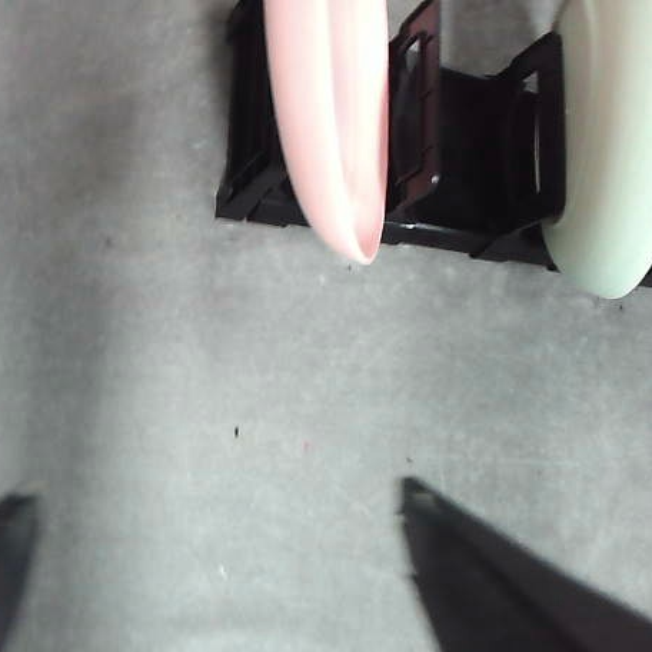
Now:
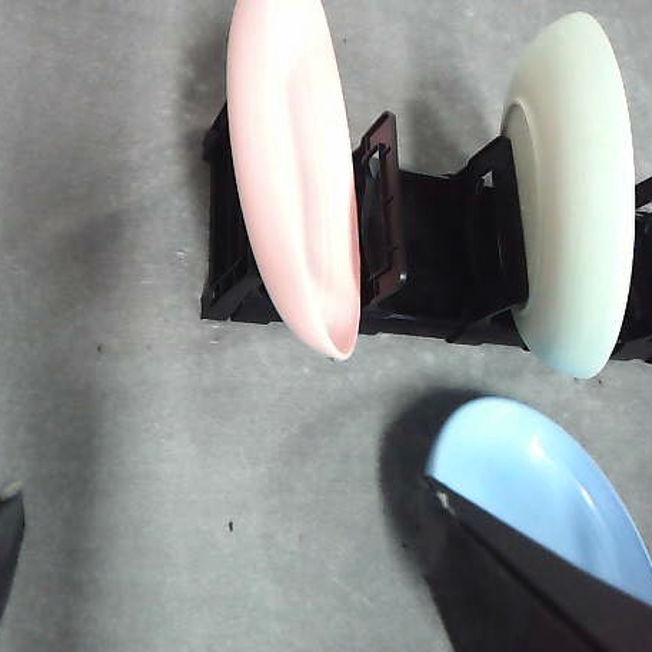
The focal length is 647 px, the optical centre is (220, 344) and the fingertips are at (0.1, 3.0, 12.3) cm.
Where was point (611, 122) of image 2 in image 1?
out of view
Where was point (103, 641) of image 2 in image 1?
[104, 536]
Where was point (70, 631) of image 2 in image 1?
[72, 524]
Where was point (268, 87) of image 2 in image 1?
out of view
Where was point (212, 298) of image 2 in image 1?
[228, 195]
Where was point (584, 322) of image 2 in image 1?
[620, 240]
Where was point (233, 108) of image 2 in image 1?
out of view
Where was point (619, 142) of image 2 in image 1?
out of view
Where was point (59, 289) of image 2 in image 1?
[67, 176]
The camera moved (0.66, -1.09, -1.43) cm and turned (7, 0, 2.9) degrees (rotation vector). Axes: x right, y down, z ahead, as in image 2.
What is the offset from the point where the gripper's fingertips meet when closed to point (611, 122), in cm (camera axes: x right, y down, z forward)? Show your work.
Same point in image 1: out of view, so can't triangulate
Depth by eye ~ 28.1 cm
Right of the camera ~ 16.8 cm
Down from the camera ~ -9.6 cm
Offset = (right, down, depth) - fingertips = (16.8, -9.6, 28.1) - (0.1, 3.0, 12.3) = (16.7, -12.6, 15.8) cm
Is that point where the fingertips would close? no
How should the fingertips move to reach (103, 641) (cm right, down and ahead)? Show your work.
Same point in image 1: (104, 536)
Lens distortion: small, but there's too little parallax to triangulate reliably
Depth by eye ~ 32.8 cm
Right of the camera = (x - centre x) * depth / focal length = (103 - 220) * 32.8 / 647 = -5.9 cm
Down from the camera = (y - centre y) * depth / focal length = (641 - 344) * 32.8 / 647 = 15.1 cm
Offset = (right, down, depth) - fingertips = (-5.9, 15.1, 32.8) - (0.1, 3.0, 12.3) = (-6.0, 12.1, 20.5) cm
Is that point where the fingertips would close? no
